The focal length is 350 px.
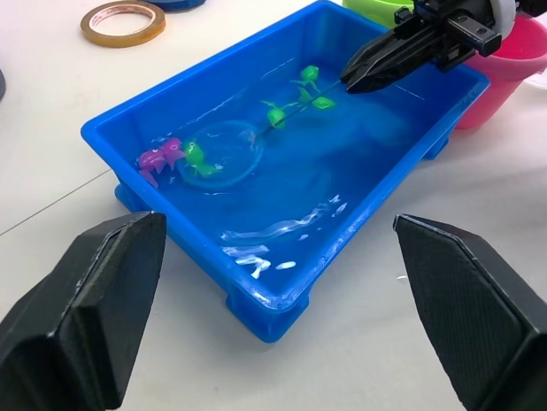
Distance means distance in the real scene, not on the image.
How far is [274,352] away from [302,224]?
98mm

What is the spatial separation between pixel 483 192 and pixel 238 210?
9.29 inches

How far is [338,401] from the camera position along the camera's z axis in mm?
218

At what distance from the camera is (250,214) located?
28.4cm

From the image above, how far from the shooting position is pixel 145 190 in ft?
0.725

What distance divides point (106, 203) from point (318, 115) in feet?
0.716

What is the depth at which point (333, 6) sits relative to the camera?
36.8 cm

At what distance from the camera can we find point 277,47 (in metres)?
0.353

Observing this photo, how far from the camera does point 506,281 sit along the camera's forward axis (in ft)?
0.205

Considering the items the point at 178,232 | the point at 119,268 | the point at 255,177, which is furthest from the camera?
the point at 255,177

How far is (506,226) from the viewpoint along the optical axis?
310 mm

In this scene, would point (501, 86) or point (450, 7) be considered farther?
point (501, 86)

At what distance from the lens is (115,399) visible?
0.215ft

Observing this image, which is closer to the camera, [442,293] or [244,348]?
[442,293]

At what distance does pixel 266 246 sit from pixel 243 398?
104 mm

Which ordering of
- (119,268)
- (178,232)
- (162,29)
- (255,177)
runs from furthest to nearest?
(162,29)
(255,177)
(178,232)
(119,268)

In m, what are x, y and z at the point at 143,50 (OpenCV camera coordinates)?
(-0.173, -0.205, 0.457)

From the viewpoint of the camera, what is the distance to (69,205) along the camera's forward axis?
0.297m

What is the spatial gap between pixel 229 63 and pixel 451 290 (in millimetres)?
295

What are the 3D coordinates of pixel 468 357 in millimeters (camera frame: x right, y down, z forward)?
(38, 30, 67)

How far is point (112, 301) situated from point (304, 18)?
1.220 feet

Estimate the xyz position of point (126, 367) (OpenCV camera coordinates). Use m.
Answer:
(-0.029, 0.032, 0.069)

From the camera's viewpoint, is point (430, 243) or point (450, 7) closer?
point (430, 243)
